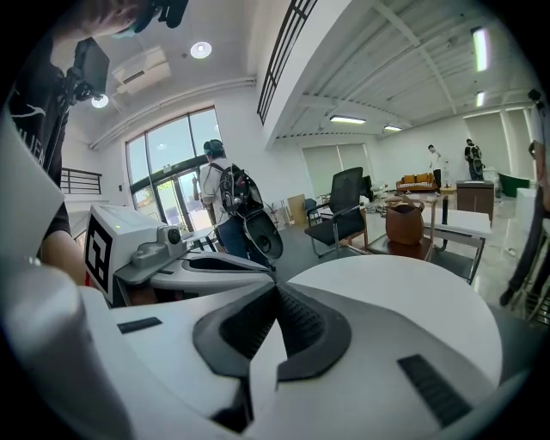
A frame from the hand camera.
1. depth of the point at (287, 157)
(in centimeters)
394.1 centimeters
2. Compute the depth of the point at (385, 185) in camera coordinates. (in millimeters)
4014 millimeters
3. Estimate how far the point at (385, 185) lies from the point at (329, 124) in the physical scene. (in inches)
121.3 inches
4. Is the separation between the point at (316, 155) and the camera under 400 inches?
yes
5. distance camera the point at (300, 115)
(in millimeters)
2650 millimeters
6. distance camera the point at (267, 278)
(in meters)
0.110 meters
